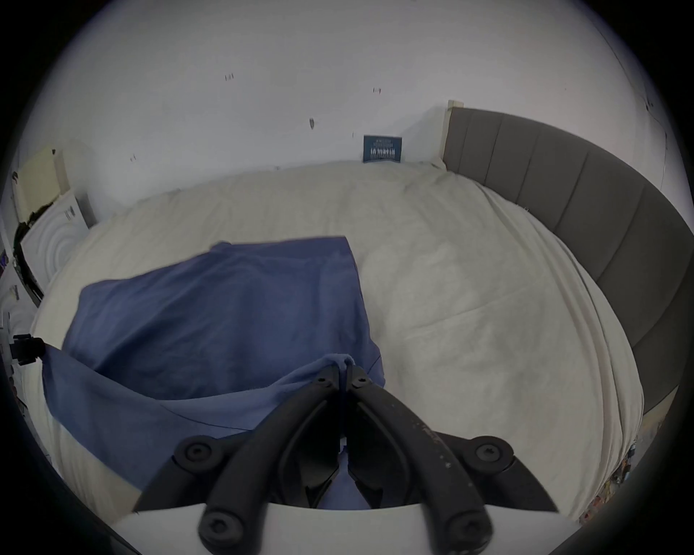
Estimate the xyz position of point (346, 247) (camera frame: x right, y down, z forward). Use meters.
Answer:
(-0.001, -0.045, 0.294)

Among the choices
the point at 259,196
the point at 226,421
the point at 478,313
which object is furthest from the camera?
the point at 259,196

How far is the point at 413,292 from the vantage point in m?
0.246

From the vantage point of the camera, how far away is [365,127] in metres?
0.730

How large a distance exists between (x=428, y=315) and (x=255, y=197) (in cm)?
49.3

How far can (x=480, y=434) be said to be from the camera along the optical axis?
5.01 inches

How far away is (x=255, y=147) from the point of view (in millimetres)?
717

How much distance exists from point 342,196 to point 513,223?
40.9 cm

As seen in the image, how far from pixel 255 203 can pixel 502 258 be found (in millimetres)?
538

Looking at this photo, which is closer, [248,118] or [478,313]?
[478,313]

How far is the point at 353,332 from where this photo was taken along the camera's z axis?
200 mm

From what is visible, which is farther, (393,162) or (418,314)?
(393,162)

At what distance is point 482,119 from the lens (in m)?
0.457

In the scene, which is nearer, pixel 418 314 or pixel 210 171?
pixel 418 314

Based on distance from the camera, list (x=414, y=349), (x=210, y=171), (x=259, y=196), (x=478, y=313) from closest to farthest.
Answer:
(x=414, y=349), (x=478, y=313), (x=259, y=196), (x=210, y=171)

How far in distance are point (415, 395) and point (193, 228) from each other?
521mm

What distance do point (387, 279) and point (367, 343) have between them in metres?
0.100

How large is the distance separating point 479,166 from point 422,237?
49.4 cm

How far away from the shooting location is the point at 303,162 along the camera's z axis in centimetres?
80.5

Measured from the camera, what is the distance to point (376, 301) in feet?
0.781

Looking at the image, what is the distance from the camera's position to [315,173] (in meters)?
0.631

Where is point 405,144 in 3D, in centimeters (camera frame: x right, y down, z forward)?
(26.6, -61.6, 79.5)

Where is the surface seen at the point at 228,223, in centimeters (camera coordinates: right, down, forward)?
(-25.3, -11.6, 38.1)
